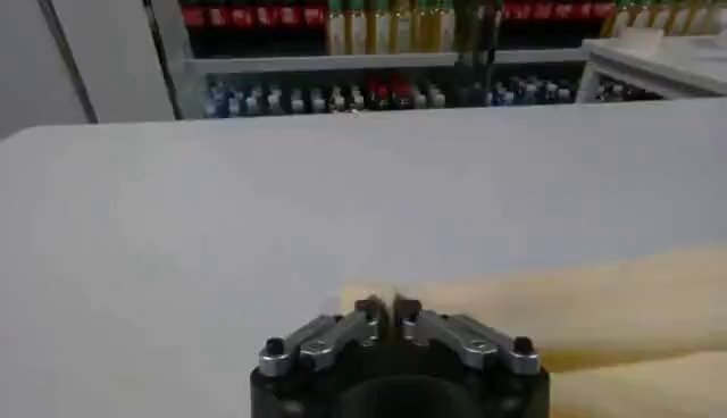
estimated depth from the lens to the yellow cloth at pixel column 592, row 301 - 25.4 cm.
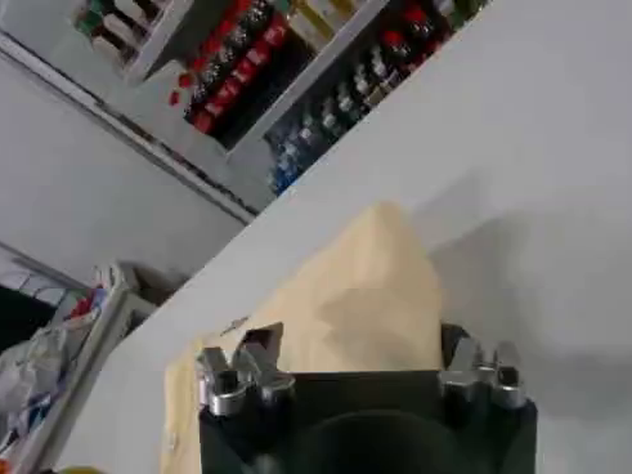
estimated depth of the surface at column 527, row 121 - 25.4 cm.
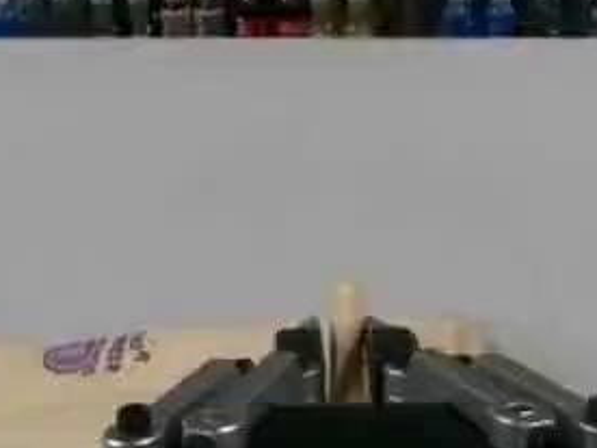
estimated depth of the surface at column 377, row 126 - 46.3 cm.
